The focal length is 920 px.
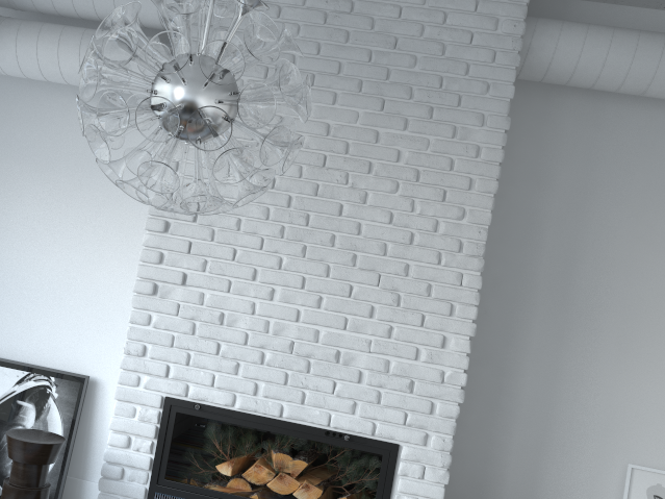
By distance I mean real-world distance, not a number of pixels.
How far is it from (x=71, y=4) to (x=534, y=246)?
9.03ft

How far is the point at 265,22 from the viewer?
2241 millimetres

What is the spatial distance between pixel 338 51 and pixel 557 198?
142cm

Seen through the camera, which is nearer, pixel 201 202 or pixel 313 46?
pixel 201 202

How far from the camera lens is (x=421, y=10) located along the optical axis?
4434 mm

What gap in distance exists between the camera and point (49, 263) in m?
5.19

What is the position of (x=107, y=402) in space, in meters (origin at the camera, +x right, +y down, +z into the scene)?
(-1.26, 0.86, 5.13)

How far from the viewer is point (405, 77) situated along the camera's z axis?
4427 mm

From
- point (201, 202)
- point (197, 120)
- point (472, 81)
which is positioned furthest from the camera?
point (472, 81)

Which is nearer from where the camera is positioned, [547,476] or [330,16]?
[330,16]

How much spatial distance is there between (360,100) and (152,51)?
2.59 metres

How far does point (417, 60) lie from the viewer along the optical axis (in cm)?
444

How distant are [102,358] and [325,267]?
154cm

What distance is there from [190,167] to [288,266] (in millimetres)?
691

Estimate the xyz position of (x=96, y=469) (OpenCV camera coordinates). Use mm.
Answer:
(-1324, 1231, 5124)

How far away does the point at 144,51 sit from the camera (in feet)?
6.80

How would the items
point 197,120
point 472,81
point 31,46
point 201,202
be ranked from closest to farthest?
point 197,120, point 201,202, point 472,81, point 31,46

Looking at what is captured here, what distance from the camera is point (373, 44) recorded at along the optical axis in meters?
4.45

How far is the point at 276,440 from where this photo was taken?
4.45 m

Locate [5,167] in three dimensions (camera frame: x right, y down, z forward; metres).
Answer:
(-1.89, -0.48, 5.23)

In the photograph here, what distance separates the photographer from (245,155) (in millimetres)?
2006

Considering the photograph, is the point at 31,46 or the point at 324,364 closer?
the point at 324,364

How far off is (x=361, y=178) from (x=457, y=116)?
537mm
